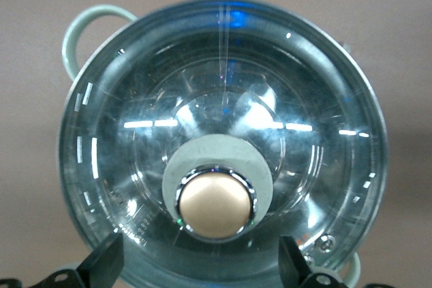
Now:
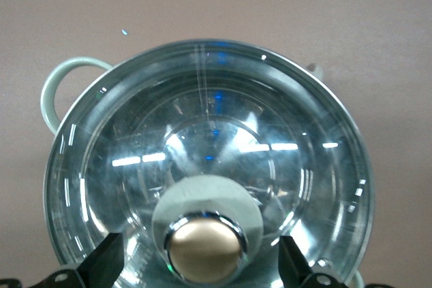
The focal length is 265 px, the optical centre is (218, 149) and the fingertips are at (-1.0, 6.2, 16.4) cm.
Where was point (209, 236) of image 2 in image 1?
[221, 191]
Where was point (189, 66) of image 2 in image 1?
[213, 26]
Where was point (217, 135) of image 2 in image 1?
[232, 107]
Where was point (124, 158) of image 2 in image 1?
[136, 121]
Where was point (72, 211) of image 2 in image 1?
[83, 168]
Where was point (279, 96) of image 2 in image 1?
[301, 72]
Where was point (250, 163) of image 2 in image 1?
[261, 140]
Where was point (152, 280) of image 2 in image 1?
[153, 239]
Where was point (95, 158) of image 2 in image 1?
[108, 119]
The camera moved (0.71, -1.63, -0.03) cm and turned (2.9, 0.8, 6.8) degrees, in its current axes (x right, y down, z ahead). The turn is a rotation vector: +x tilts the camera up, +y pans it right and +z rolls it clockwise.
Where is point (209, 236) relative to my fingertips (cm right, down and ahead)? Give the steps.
In image 1: (221, 191)
Lens distortion: small
With the camera's turn undone = (221, 191) rotated by (-2.9, -0.8, -6.8) degrees = (223, 204)
Disparity in y = 204 - 236 = -32 px
Pixels from centre = 204 - 149 = 55 px
Depth = (focal length * move down - pixels from centre * move ahead) / disparity = (265 * (-1.63) - 55 * (-0.03)) / (-32) = (-431.95 - (-1.65)) / (-32) = -430.3 / (-32) = 13.4 cm
Right of the camera = (x - centre x) * depth / focal length = (209 - 218) * 13.4 / 265 = -0.5 cm
Down from the camera = (y - centre y) * depth / focal length = (236 - 149) * 13.4 / 265 = 4.4 cm
From the fingertips = (right, down, depth) - fingertips = (-0.5, 4.4, 13.4) - (-1.0, 6.2, 16.4) = (0.5, -1.8, -3.0) cm
If I closed now, would that point be between the fingertips? no
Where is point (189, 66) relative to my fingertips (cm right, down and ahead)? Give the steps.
In image 1: (213, 26)
Lens distortion: small
With the camera's turn undone = (213, 26) rotated by (-2.9, -0.8, -6.8) degrees = (196, 43)
Disparity in y = 43 - 66 = -23 px
Pixels from centre = 43 - 149 = -106 px
Depth = (focal length * move down - pixels from centre * move ahead) / disparity = (265 * (-1.63) - (-106) * (-0.03)) / (-23) = (-431.95 - 3.18) / (-23) = -435.13 / (-23) = 18.9 cm
Right of the camera = (x - centre x) * depth / focal length = (189 - 218) * 18.9 / 265 = -2.1 cm
Down from the camera = (y - centre y) * depth / focal length = (66 - 149) * 18.9 / 265 = -5.9 cm
From the fingertips = (right, down, depth) - fingertips = (-2.1, -5.9, 18.9) - (-1.0, 6.2, 16.4) = (-1.1, -12.1, 2.5) cm
If I closed now, would that point be between the fingertips? no
